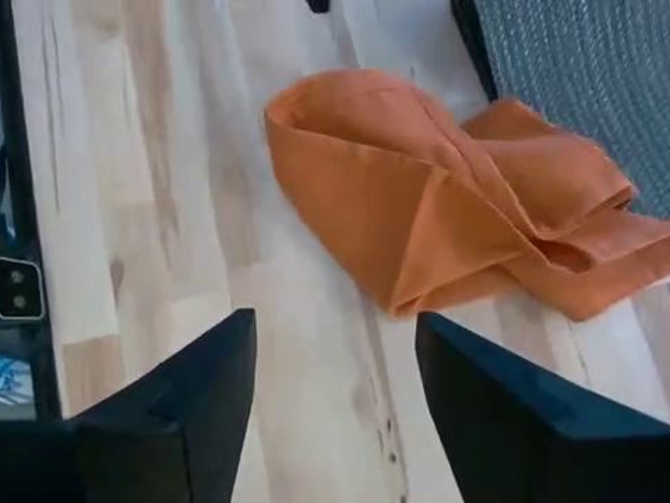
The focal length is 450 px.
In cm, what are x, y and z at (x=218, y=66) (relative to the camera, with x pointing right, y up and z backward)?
(-9.4, 14.8, -35.4)

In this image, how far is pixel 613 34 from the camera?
0.332 metres

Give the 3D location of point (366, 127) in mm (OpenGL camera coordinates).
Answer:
(18, 73, -269)

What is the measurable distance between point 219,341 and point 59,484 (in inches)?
1.98

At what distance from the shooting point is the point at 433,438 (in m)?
0.305

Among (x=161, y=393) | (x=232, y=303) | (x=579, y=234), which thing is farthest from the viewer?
(x=232, y=303)

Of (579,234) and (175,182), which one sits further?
(175,182)

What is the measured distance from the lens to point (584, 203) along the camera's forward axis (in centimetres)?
27.1

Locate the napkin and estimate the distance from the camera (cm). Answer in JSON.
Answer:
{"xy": [464, 210], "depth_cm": 26.1}

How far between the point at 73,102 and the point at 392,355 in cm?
32.2

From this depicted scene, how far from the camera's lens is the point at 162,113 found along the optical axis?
34.9 centimetres

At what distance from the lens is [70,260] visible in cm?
33.1

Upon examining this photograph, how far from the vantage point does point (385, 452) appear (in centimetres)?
30.4

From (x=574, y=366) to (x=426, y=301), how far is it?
0.105 m

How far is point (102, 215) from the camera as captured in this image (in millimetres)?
337

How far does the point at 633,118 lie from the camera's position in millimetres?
333

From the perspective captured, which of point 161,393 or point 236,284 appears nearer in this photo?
point 161,393

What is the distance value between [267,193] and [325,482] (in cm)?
20.6
